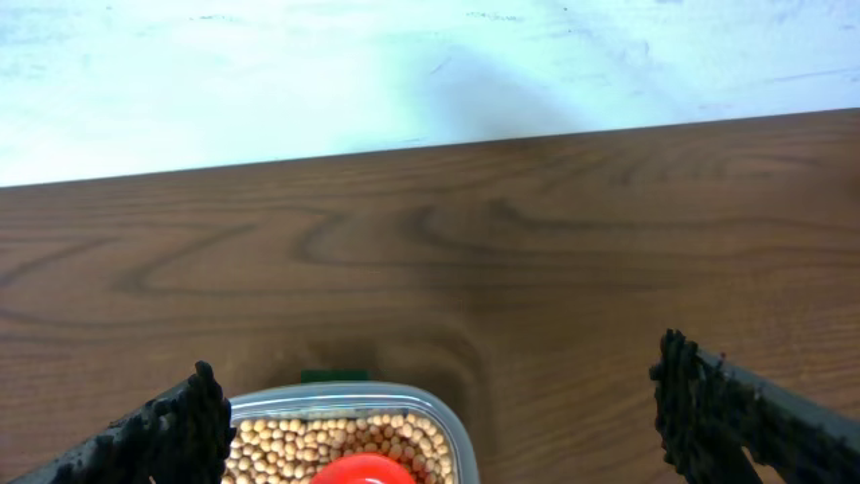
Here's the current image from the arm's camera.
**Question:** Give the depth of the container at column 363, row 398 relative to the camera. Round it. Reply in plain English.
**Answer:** The distance from the camera to the container is 24 centimeters.

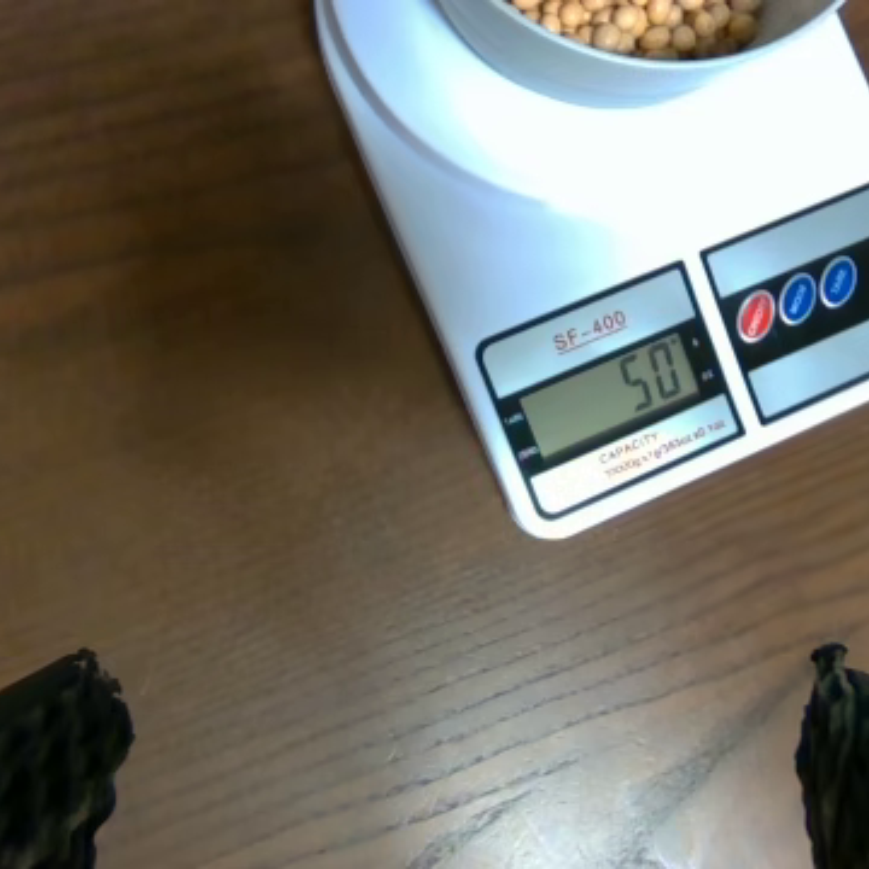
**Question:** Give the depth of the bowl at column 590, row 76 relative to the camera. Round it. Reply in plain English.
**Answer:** The distance from the camera to the bowl is 17 centimeters.

